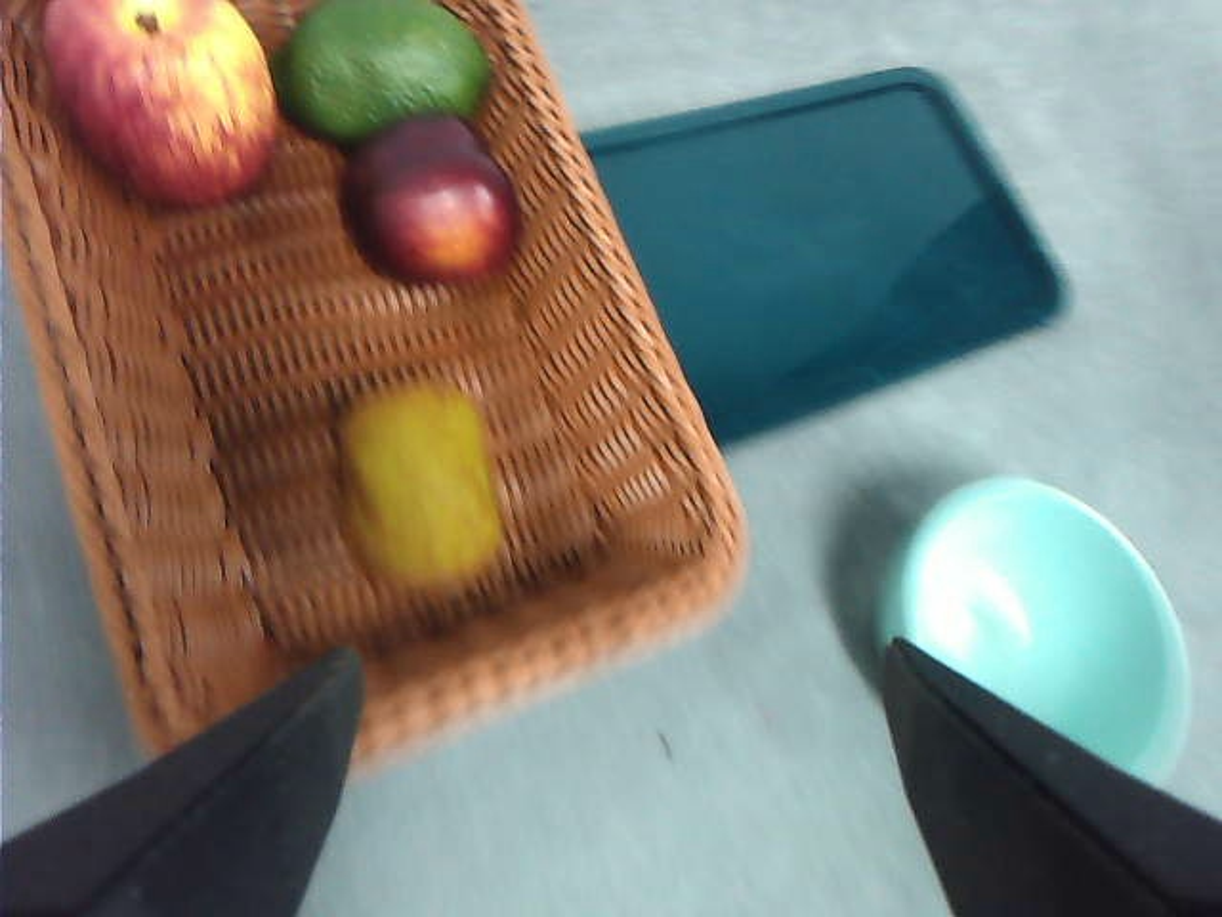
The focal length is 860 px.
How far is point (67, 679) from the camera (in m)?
0.289
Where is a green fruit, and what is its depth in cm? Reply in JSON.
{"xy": [384, 63], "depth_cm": 32.7}
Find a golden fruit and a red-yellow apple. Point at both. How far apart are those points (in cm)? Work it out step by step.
Golden fruit: at (422, 484), depth ~ 28.6 cm
Red-yellow apple: at (163, 92), depth ~ 28.5 cm
Gap in the image plane ~ 15.4 cm
Depth gap = 28.6 - 28.5 = 0.1 cm
Straight-line distance = sqrt(gap in the image plane**2 + depth gap**2) = sqrt(15.4**2 + 0.1**2) = 15.4 cm
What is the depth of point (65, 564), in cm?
30.0
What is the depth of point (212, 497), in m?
0.306
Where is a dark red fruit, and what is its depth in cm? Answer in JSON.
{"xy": [434, 197], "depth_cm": 31.0}
